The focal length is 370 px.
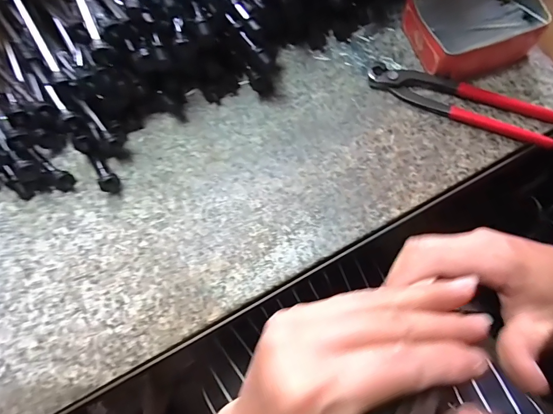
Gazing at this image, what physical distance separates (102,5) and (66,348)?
31.5 cm

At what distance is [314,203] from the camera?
14.26 inches

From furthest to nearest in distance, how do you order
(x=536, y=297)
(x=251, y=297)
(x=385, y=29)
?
1. (x=385, y=29)
2. (x=251, y=297)
3. (x=536, y=297)

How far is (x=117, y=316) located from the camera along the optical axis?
1.167 feet

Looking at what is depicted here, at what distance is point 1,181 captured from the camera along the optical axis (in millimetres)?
405

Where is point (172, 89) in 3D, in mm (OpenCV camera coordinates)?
(-101, -118, 389)

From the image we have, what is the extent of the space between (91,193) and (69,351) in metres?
0.15

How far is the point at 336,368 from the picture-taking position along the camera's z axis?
0.424 ft

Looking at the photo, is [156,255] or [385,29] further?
[385,29]

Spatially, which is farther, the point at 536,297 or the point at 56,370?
the point at 56,370

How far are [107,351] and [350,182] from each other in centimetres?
26.8

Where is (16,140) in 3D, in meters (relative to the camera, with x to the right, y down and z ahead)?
(-0.240, -0.063, 0.381)

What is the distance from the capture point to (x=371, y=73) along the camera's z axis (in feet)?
1.24

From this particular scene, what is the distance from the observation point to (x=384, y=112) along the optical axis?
38.1cm

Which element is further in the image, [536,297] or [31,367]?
[31,367]

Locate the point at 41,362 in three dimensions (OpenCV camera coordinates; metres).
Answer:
(-0.203, 0.137, 0.353)

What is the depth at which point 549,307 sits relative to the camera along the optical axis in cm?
18.3

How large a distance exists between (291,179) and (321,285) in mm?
195

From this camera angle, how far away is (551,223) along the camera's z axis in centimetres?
85.0

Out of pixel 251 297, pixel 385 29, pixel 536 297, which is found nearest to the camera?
pixel 536 297

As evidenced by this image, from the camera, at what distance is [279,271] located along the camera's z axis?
34.6cm

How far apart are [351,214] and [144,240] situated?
200mm

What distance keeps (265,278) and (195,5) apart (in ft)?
0.84
